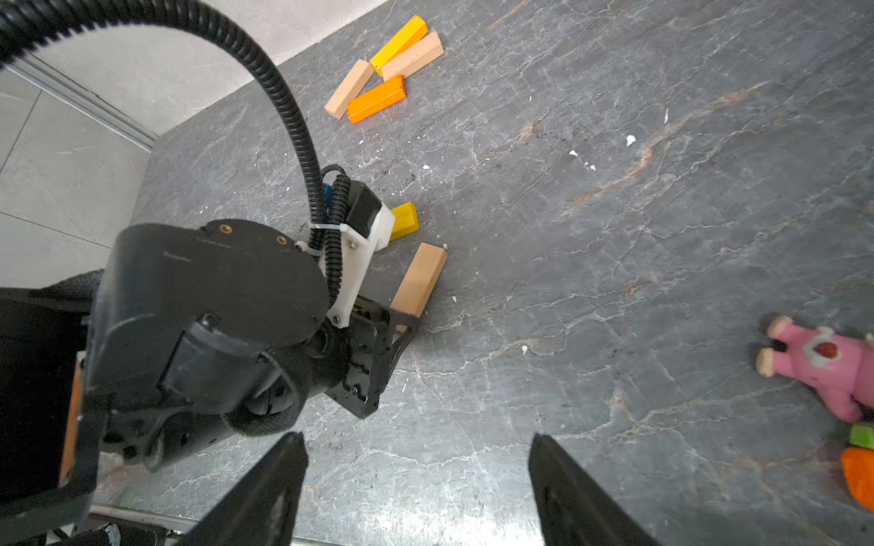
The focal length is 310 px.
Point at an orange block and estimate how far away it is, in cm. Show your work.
Pixel: (389, 93)
Opposite edges: (348, 114), (404, 85)
Apparent size = √((404 − 348)² + (114 − 85)²) = 63 px
Actual size ≈ 9.1 cm
Depth = focal length × actual size ÷ apparent size = 310 × 9.1 ÷ 63 = 44.8 cm
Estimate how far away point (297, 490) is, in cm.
7.2
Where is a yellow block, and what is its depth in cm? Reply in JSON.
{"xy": [414, 31], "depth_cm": 43.8}
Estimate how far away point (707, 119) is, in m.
0.265
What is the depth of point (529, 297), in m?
0.280
